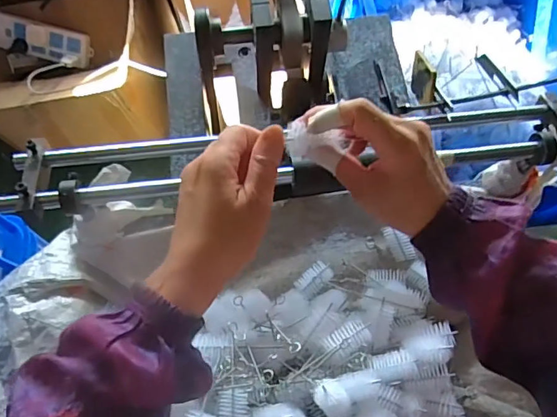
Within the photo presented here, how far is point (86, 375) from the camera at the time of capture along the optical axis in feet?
0.914

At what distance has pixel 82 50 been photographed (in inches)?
47.53

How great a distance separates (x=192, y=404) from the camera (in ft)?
1.354

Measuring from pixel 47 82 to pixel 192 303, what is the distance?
3.511ft

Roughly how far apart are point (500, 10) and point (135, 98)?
2.590 ft

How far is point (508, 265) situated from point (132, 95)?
0.950 m

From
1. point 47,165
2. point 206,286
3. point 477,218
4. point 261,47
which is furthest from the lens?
point 261,47

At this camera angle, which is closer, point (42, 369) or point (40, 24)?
point (42, 369)

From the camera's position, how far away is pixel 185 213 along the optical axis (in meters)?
0.325

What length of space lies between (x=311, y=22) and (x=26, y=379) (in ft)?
1.423

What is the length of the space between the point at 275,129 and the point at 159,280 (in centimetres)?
12.6

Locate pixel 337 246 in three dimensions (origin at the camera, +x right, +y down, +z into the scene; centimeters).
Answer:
(6.9, 4.5, 57.6)

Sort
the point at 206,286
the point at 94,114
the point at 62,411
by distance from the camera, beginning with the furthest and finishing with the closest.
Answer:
the point at 94,114
the point at 206,286
the point at 62,411

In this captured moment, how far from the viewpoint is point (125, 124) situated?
1.134 metres

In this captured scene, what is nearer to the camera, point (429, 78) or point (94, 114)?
point (429, 78)

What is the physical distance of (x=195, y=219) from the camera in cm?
31.7

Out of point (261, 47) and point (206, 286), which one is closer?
point (206, 286)

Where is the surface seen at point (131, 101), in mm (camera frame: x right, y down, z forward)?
(-329, -238, 1105)

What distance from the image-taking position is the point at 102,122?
3.661 feet

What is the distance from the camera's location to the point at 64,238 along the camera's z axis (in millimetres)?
621

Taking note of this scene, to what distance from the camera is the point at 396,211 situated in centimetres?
34.4

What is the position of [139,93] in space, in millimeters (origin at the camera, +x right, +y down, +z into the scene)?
(-308, -252, 1094)

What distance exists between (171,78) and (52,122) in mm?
548
